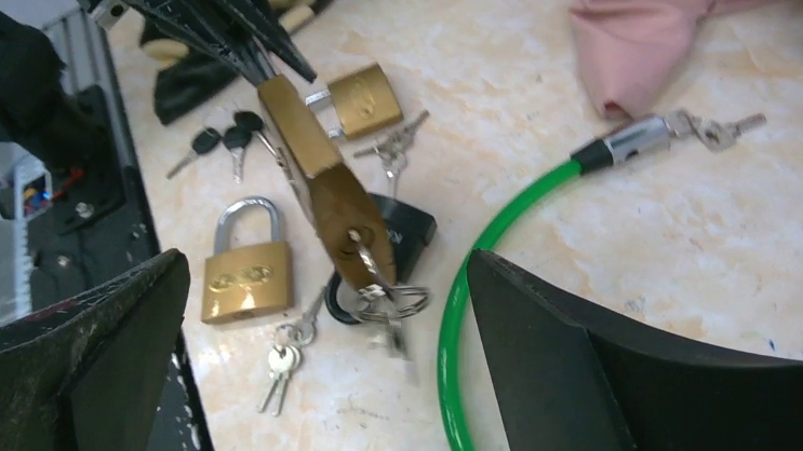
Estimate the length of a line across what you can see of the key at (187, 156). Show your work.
Physical size: about 6.1 cm
Edge pixels: (167, 173), (217, 132)
Size in the image = sqrt((217 - 167)^2 + (173 - 132)^2) = 65 px
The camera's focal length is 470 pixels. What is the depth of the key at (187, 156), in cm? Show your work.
Depth = focal length * physical size / size in the image = 470 * 6.1 / 65 = 44.1 cm
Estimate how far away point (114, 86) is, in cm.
54.1
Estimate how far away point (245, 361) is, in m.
0.32
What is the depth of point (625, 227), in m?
0.29
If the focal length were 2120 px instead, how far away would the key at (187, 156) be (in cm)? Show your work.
Depth = focal length * physical size / size in the image = 2120 * 6.1 / 65 = 199.0 cm
